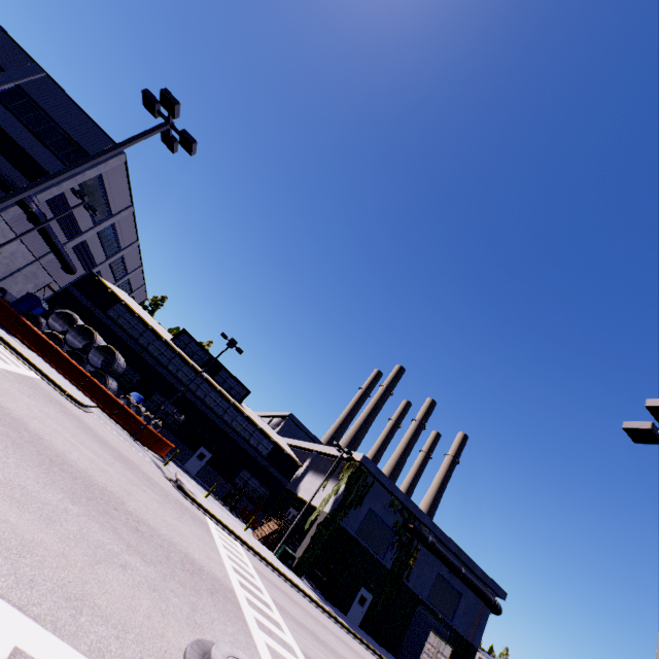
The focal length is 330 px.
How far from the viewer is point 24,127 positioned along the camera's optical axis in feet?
81.4

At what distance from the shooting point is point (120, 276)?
4653 cm

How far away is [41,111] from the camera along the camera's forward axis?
83.8ft

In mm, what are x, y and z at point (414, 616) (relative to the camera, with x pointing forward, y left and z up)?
(29969, -7726, -26082)

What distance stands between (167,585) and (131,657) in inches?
133

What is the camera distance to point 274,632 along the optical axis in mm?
10914

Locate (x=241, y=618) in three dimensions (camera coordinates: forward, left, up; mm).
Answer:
(9766, 2609, -8560)

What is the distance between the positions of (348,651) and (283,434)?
138 ft

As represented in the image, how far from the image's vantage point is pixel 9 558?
479 centimetres

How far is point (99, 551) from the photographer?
6.89 meters

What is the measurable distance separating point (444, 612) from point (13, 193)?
141 feet

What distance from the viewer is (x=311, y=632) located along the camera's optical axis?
14805 mm

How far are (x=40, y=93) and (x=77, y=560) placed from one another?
115ft

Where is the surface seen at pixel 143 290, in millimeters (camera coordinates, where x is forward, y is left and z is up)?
(57906, 32663, 6786)

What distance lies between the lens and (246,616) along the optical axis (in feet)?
33.6

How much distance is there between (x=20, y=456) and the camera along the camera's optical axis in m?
7.90

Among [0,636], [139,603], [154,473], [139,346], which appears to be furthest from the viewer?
[139,346]

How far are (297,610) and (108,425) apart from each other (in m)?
15.7

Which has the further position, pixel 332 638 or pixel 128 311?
pixel 128 311

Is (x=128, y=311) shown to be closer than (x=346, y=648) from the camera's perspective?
No

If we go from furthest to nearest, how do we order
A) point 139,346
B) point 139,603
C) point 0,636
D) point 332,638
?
point 139,346
point 332,638
point 139,603
point 0,636

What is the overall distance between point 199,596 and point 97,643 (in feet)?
16.1

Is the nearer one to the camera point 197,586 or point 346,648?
point 197,586
